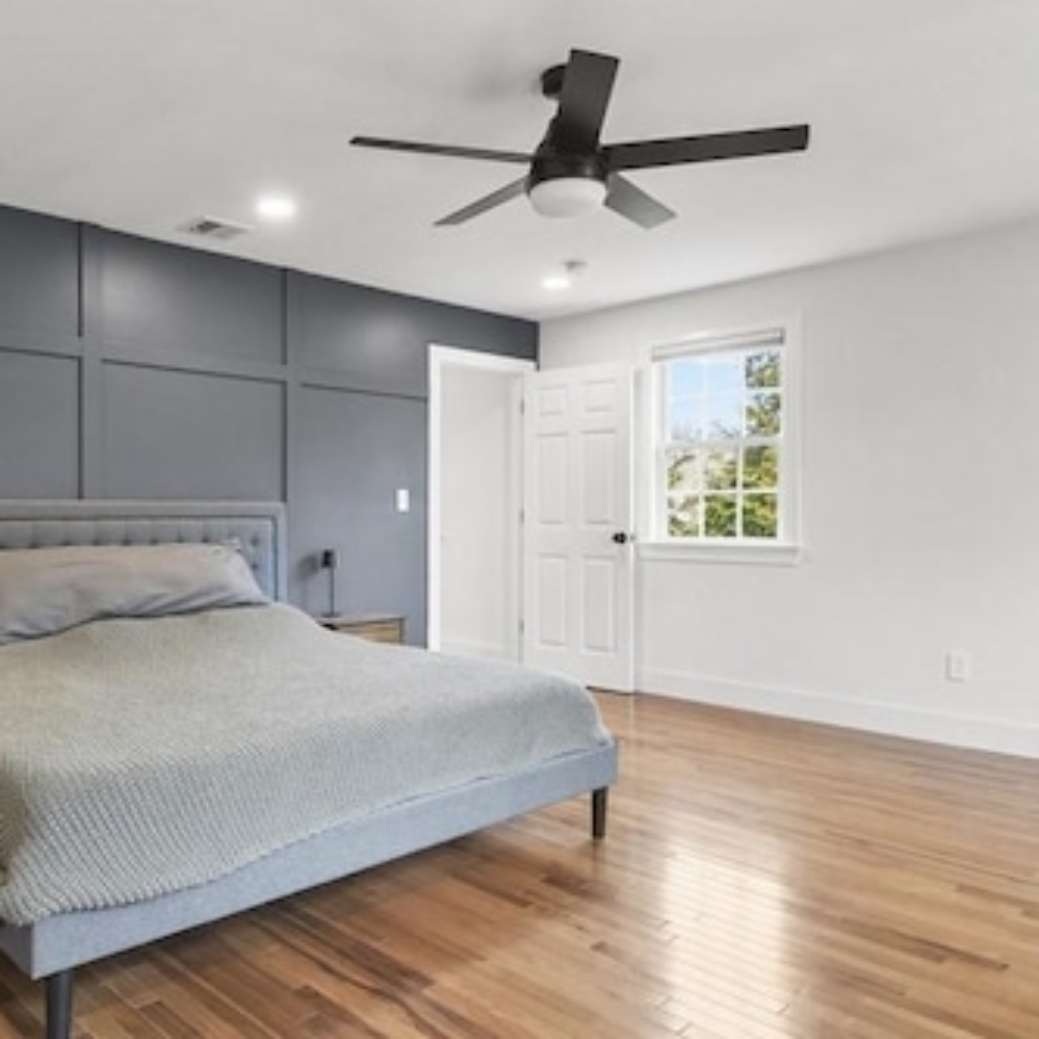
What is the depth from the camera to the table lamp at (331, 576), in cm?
530.1
